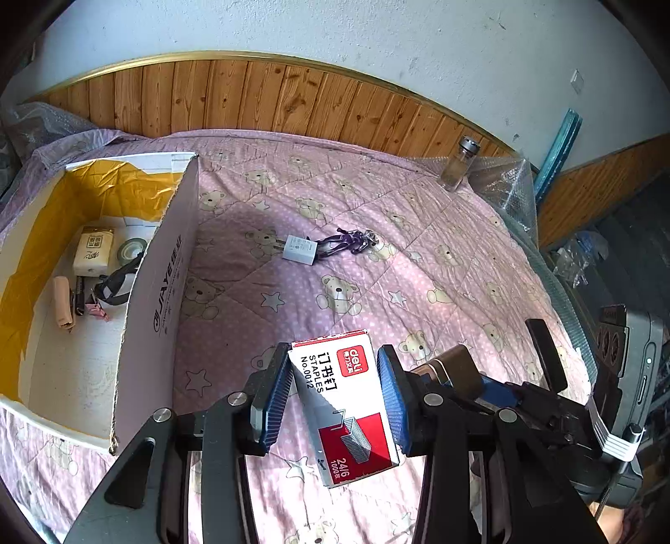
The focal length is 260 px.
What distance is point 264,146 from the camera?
0.539m

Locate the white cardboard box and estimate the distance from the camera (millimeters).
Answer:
(159, 293), 173 millimeters

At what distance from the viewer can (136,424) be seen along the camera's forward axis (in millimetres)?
103

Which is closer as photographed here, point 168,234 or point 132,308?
point 132,308

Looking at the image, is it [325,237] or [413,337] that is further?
[325,237]

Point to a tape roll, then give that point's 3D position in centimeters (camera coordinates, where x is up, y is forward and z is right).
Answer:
(132, 250), at (4.4, 26.4, -27.1)

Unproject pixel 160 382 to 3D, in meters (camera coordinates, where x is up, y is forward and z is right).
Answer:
(-0.080, 0.163, -0.142)

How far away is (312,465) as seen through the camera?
0.196 meters

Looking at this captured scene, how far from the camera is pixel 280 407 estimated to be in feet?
0.291

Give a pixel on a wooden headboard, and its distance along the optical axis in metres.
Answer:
[272, 96], 0.490 metres

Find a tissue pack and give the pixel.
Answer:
[93, 250]

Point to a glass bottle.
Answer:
[458,163]

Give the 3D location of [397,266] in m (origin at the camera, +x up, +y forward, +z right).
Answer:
(0.027, 0.398, 0.099)

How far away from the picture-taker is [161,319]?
176mm

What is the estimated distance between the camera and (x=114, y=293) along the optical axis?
0.208 meters

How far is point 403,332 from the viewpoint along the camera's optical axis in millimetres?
319

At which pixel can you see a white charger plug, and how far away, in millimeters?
(298, 250), 335 millimeters

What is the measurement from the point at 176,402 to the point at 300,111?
0.649m

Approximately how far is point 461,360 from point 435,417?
11.9cm

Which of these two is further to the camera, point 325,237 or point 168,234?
point 325,237

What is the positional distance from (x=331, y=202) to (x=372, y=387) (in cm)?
39.8

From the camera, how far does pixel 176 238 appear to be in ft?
0.682

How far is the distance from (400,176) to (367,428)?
2.190ft
